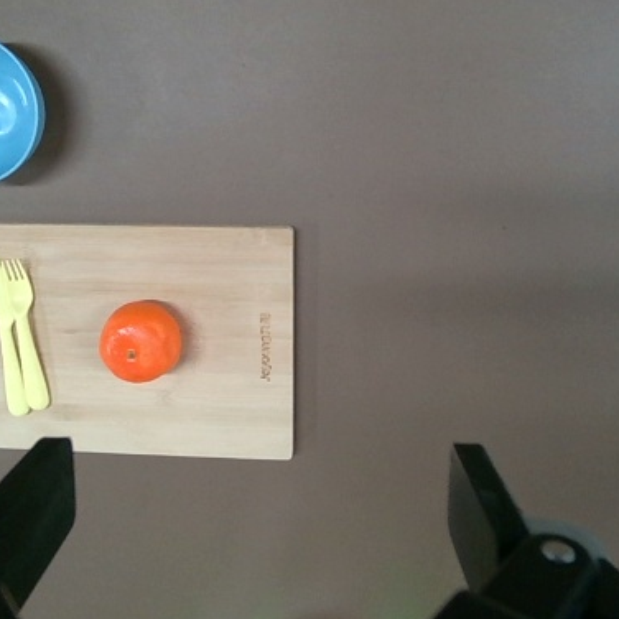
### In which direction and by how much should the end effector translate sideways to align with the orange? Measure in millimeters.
left by 136

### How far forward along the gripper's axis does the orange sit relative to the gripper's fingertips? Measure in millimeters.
408

